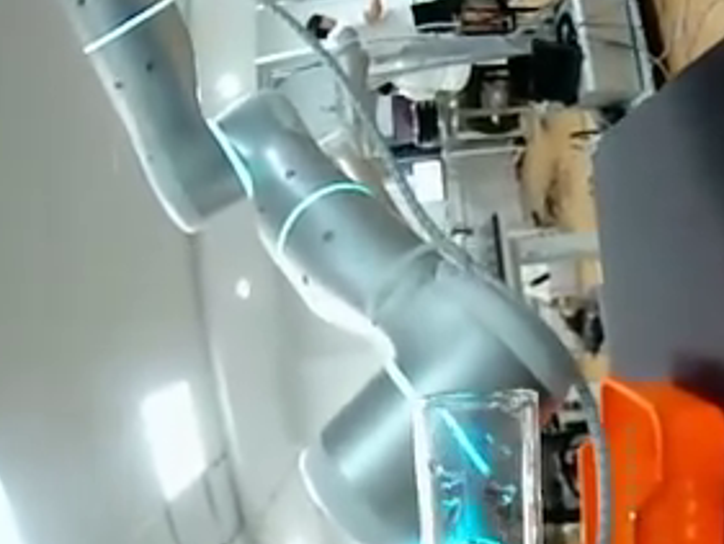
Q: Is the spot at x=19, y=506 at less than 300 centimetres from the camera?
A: yes
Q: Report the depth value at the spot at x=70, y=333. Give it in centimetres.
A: about 234.8 centimetres
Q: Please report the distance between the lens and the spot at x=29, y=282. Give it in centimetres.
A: about 210.1 centimetres
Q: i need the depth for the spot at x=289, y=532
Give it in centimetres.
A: about 438.7 centimetres
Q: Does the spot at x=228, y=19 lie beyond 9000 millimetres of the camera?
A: no
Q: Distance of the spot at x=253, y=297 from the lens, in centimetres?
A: about 479.4 centimetres
